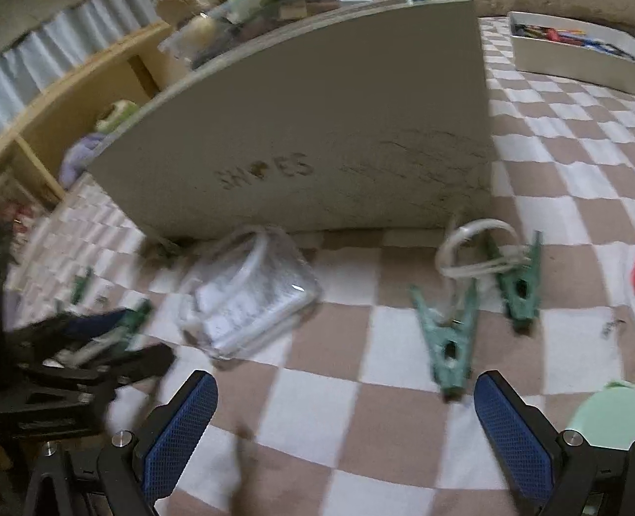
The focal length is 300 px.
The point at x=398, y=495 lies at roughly 7.9 cm from the camera.
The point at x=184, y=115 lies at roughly 14.1 cm from the camera.
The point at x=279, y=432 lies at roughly 11.3 cm from the camera.
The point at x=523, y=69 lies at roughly 26.7 cm from the camera.
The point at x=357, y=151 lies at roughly 13.4 cm from the camera.
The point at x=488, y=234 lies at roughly 13.9 cm from the camera.
